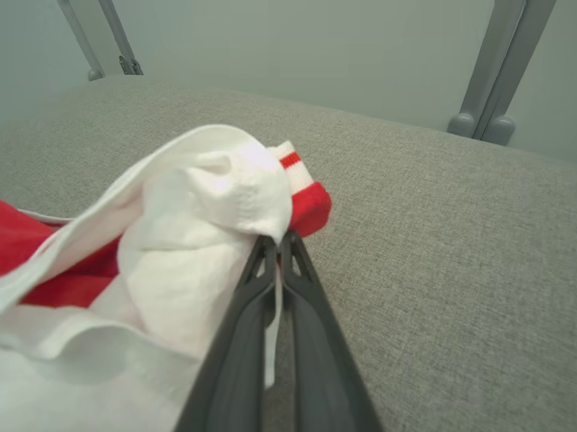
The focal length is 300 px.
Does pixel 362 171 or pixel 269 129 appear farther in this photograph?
pixel 269 129

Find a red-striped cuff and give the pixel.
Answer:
(305, 192)

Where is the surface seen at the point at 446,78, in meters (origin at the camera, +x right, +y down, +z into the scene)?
(0.257, -0.224, 0.494)

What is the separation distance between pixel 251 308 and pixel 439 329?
11.3cm

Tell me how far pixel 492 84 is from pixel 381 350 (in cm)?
50.5

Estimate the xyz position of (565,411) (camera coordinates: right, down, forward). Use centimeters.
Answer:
(10.9, 7.7, 11.8)

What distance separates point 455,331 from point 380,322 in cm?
3.3

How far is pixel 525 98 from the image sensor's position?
46.6 centimetres

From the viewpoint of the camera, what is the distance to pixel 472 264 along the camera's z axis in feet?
0.55

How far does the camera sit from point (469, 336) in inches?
5.52

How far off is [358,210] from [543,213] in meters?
0.11

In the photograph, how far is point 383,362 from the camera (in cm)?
13.4

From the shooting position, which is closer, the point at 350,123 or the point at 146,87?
the point at 350,123

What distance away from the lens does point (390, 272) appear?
0.541 ft

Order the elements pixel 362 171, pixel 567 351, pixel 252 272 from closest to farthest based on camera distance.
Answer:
pixel 252 272 → pixel 567 351 → pixel 362 171

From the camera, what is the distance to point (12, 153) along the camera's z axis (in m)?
0.30

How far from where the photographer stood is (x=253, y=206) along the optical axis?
0.09 m

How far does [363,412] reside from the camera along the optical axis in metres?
0.05
